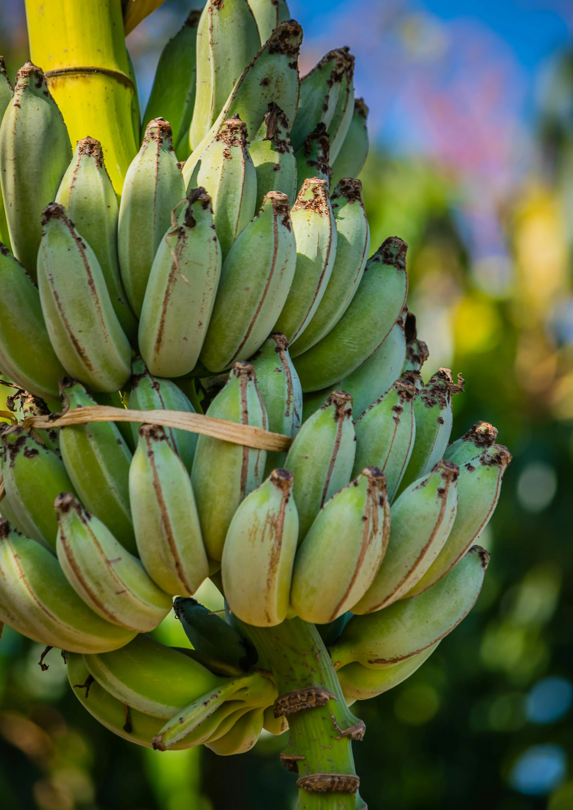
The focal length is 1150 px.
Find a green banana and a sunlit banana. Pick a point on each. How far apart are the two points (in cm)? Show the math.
Green banana: at (96, 220), depth ≈ 64.9 cm
Sunlit banana: at (147, 208), depth ≈ 64.4 cm
Gap across the image ≈ 3.0 cm
Depth gap = 64.9 − 64.4 = 0.5 cm
Straight-line distance = √(gap across the image² + depth gap²) = √(3.0² + 0.5²) = 3.0 cm
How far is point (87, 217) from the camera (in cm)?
64.8
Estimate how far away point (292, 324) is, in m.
0.67
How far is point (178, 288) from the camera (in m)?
0.62
